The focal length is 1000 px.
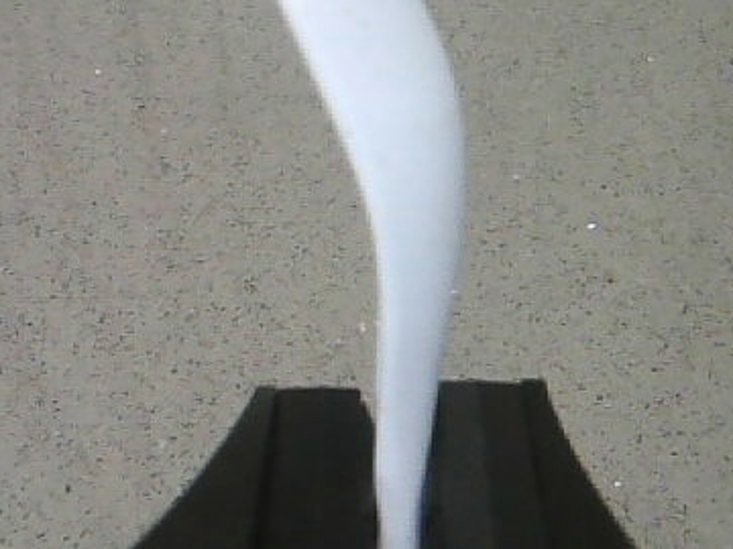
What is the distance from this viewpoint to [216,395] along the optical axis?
487mm

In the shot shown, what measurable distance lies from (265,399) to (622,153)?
501 mm

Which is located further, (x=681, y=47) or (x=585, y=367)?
(x=681, y=47)

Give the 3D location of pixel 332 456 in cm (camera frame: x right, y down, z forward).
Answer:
(-0.3, 1.8, 10.1)

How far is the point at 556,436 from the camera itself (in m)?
0.103

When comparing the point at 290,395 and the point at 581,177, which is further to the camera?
the point at 581,177

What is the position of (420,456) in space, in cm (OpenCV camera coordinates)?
(0.5, 1.7, 9.7)

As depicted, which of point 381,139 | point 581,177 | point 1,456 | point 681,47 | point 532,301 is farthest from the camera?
point 681,47

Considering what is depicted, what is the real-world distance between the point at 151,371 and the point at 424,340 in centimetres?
41.7

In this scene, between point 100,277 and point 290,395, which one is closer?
point 290,395

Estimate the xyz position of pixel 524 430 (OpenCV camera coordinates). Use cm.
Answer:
(1.6, 1.6, 10.4)

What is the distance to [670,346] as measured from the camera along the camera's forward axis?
0.494 m

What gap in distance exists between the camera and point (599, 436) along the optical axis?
466mm

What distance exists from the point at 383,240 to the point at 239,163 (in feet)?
1.626

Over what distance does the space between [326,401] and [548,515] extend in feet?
0.092

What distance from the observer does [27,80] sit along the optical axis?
2.074 feet

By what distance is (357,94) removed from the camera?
96 mm

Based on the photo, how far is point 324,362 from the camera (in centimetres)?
49.7

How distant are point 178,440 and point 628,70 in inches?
13.97

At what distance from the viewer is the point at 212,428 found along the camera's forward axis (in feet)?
1.565

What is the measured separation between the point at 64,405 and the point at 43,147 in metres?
0.180

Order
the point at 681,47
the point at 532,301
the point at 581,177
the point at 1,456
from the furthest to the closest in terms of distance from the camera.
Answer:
the point at 681,47 > the point at 581,177 > the point at 532,301 > the point at 1,456

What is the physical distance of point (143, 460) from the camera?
0.468 metres
